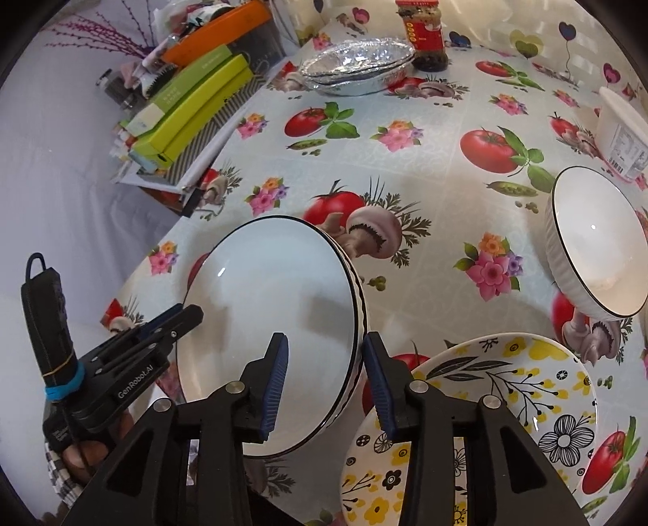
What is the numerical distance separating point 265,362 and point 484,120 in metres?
0.332

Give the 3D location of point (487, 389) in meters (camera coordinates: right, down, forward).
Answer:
(0.112, 0.079, 0.131)

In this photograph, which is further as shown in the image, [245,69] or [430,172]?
[245,69]

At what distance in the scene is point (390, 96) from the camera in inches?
10.77

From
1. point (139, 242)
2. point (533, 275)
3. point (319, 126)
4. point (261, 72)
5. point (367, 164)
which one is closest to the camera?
point (533, 275)

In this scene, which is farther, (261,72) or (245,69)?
(261,72)

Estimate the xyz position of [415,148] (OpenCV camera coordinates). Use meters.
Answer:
(0.099, -0.135, 0.229)

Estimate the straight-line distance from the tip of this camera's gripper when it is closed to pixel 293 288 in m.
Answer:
0.047

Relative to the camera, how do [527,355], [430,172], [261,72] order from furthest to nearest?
1. [261,72]
2. [430,172]
3. [527,355]

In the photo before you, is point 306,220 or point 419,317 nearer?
point 419,317

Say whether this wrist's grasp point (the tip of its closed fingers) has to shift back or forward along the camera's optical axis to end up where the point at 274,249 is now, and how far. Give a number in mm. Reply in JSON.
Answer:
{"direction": "forward", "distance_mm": 40}

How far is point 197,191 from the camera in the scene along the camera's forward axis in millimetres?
347

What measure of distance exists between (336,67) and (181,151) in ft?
1.059

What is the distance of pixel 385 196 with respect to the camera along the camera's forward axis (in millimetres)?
222

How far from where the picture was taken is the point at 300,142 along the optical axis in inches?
11.61

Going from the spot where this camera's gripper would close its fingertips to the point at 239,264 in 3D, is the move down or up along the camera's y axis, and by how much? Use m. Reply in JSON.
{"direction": "up", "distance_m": 0.044}

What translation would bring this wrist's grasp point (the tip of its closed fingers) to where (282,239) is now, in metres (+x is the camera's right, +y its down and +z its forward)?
(-0.029, -0.060, 0.038)

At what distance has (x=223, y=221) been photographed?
29.5 centimetres

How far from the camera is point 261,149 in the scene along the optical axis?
0.321 meters

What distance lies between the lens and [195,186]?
0.408 meters

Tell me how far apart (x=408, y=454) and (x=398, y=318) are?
0.105 meters

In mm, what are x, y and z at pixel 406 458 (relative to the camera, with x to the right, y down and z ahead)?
(59, 130, 134)

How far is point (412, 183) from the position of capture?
0.216 metres

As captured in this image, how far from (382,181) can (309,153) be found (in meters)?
0.107

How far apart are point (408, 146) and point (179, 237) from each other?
32.9 centimetres

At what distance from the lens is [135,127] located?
0.324 m

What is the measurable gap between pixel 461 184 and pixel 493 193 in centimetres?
3.3
